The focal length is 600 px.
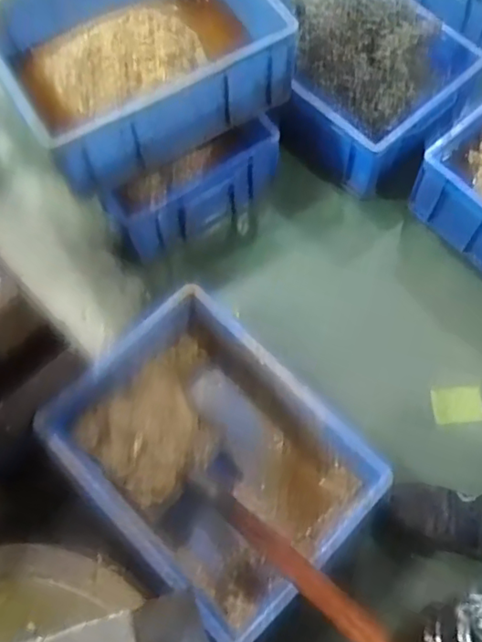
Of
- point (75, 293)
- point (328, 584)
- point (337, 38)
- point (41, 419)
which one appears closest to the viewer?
point (328, 584)

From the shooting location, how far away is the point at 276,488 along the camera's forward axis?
105.8cm

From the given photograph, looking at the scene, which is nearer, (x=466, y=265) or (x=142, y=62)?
(x=142, y=62)

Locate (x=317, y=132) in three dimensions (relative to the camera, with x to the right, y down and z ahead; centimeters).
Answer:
(15.3, -37.9, 119.4)

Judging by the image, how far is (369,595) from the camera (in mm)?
1016

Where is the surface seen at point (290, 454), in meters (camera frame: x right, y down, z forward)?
(0.090, 0.240, 1.081)

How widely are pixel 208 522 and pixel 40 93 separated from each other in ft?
2.621

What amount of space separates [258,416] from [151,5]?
788mm

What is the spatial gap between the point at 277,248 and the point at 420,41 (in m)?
0.488

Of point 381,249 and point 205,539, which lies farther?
point 381,249

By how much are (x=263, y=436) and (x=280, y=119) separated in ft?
2.033

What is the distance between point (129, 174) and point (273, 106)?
30.3 centimetres

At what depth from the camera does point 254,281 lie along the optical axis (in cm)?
120.9

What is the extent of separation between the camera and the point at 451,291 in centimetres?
120.2

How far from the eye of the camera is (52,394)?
3.288ft

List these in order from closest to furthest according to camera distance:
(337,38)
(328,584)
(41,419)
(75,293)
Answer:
(328,584), (41,419), (337,38), (75,293)

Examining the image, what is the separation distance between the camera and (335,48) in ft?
3.693

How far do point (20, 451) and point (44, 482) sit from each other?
0.072 meters

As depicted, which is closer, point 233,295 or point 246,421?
point 246,421

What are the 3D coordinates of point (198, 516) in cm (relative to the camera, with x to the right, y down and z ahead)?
(-7.2, 33.6, 104.2)

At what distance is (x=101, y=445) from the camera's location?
3.350 feet

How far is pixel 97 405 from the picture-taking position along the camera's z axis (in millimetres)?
1024

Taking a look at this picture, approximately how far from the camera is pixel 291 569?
0.720m
